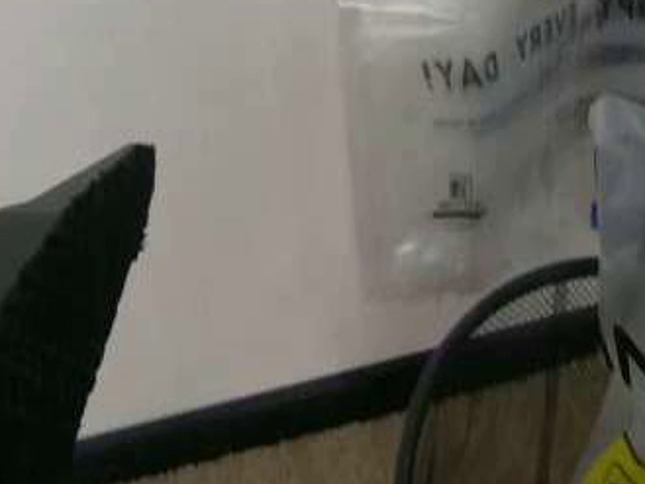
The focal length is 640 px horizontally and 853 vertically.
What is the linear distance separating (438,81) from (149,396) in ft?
1.12

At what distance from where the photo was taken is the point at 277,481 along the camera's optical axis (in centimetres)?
59.8

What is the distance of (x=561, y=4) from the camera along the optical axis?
1.296 ft

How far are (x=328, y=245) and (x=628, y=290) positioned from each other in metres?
0.28

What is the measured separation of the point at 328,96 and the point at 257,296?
15.0 cm

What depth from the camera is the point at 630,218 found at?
0.25m

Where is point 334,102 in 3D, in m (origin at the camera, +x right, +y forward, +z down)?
(0.010, 0.453, -0.075)

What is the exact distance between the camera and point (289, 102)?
449 millimetres

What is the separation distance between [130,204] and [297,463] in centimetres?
51.4

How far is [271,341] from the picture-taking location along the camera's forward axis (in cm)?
56.3

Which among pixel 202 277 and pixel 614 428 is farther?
pixel 202 277

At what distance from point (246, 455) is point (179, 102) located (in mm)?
284

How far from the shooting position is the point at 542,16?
0.39 meters

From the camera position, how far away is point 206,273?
1.682ft

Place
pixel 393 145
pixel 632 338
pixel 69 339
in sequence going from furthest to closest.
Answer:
pixel 393 145
pixel 632 338
pixel 69 339

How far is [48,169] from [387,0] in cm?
25.1

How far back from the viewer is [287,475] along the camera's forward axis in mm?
600

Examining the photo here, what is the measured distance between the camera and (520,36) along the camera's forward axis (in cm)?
37.8

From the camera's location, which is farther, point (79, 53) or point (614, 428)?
point (79, 53)

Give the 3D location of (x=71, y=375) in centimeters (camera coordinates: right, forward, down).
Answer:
(-3.7, 9.9, 1.5)

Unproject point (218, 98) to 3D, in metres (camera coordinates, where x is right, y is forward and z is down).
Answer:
(-0.071, 0.439, -0.074)

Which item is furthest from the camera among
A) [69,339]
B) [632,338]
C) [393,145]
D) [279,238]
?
[279,238]

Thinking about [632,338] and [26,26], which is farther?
[26,26]
